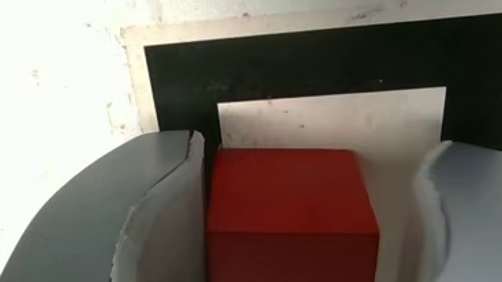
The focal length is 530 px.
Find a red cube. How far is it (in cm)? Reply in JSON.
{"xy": [289, 240], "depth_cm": 12.2}
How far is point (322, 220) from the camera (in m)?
0.124
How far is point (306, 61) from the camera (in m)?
0.141
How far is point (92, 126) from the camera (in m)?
0.160
